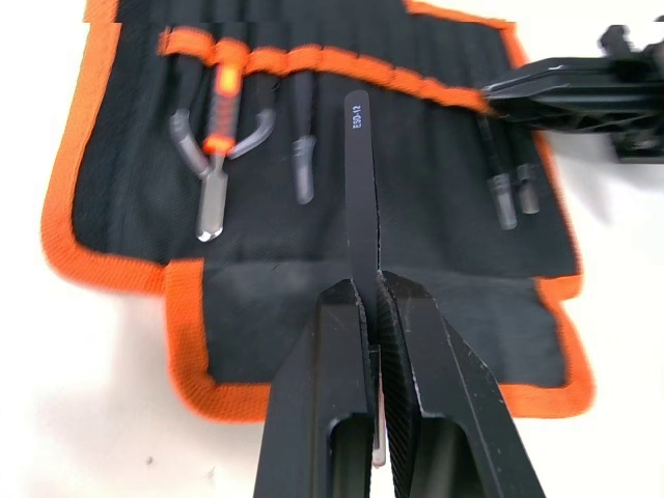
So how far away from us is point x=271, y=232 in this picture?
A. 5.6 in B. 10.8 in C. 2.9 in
A

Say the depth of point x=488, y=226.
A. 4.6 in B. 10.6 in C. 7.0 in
C

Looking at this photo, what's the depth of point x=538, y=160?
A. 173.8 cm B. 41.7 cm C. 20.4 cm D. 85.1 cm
C

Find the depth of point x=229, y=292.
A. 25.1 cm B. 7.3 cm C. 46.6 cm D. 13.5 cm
D

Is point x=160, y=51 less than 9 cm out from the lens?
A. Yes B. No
B

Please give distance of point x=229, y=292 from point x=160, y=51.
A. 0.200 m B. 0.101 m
B

